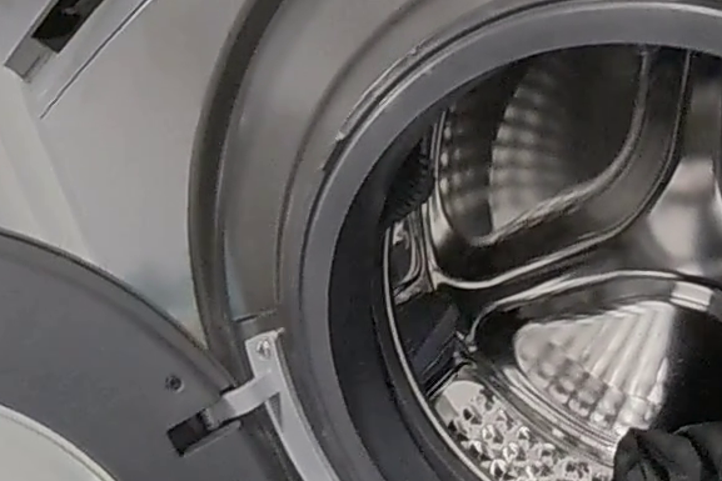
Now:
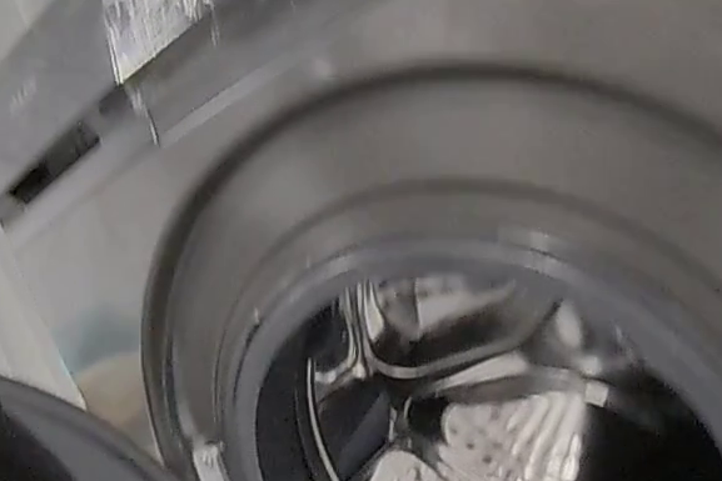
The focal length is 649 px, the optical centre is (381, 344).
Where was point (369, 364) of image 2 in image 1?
[434, 276]
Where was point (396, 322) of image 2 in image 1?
[463, 227]
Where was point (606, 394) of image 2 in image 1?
[708, 297]
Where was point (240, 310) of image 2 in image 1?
[317, 137]
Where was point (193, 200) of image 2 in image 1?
out of view
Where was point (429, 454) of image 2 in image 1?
[499, 380]
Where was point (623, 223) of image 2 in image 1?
out of view
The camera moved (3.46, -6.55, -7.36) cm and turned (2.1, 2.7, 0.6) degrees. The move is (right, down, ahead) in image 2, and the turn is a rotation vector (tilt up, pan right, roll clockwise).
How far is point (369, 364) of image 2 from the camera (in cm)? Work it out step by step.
Match in image 1: (434, 276)
Lens distortion: small
Without the rotation = (434, 276) rotated by (-2.1, -2.7, -0.6) degrees = (403, 300)
Shift in y = 300 − 364 = -64 px
Pixels from centre = 300 − 344 = -44 px
Depth = (focal length × move down − pixels from centre × move ahead) / shift = (649 × (-6.55) − (-44) × (-7.36)) / (-64) = (-4250.95 − 323.84) / (-64) = -4574.79 / (-64) = 71.5 cm
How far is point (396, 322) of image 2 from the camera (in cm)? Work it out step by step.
Match in image 1: (463, 227)
Lens distortion: small
Without the rotation = (463, 227) rotated by (-2.1, -2.7, -0.6) degrees = (431, 251)
Shift in y = 251 − 322 = -71 px
Pixels from centre = 251 − 344 = -93 px
Depth = (focal length × move down − pixels from centre × move ahead) / shift = (649 × (-6.55) − (-93) × (-7.36)) / (-71) = (-4250.95 − 684.48) / (-71) = -4935.43 / (-71) = 69.5 cm
